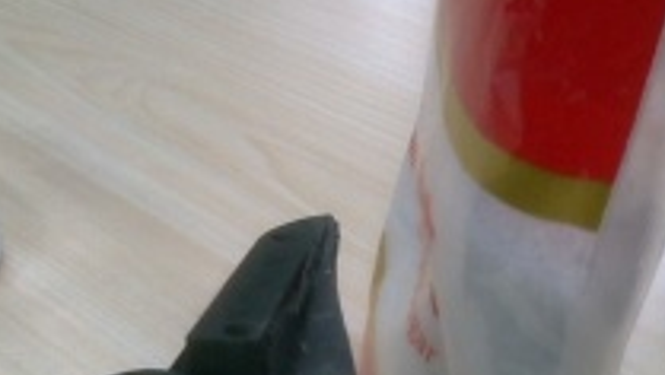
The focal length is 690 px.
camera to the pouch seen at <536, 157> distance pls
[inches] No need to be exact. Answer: About 3 in.
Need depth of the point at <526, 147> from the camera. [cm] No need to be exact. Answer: About 9 cm.
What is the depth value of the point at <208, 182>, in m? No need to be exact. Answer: About 0.31 m.
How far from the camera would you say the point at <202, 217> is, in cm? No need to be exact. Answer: About 29 cm.
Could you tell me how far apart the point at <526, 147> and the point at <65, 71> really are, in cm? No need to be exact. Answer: About 35 cm.
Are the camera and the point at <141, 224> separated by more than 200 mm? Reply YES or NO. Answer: YES.
